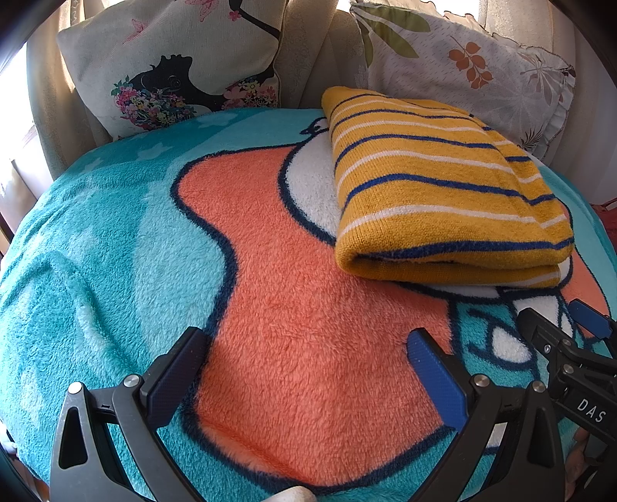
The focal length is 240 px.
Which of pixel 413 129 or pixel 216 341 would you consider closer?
pixel 216 341

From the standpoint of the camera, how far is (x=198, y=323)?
112mm

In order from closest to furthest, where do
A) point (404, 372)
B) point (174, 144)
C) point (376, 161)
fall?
point (404, 372)
point (376, 161)
point (174, 144)

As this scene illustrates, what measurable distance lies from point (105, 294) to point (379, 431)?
0.182 metres

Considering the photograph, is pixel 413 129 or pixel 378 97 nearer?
pixel 413 129

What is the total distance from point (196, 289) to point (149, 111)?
0.319m

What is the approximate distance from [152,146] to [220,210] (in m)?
0.211

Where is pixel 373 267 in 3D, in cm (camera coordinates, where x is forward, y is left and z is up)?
(11.6, -3.4, -0.4)

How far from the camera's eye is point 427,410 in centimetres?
8.4

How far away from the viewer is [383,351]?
0.103 metres

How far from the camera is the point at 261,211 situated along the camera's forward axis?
6.39 inches

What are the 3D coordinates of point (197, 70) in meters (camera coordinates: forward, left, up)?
(0.208, 0.140, 0.242)

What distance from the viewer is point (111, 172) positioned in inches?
8.08

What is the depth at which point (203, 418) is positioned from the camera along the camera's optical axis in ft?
0.262

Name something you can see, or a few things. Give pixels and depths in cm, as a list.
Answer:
- fleece cartoon blanket (309, 309): 11.6 cm

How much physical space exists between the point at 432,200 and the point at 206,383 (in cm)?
14.0

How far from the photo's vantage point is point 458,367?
69 mm

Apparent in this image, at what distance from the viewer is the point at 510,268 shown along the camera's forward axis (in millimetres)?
107
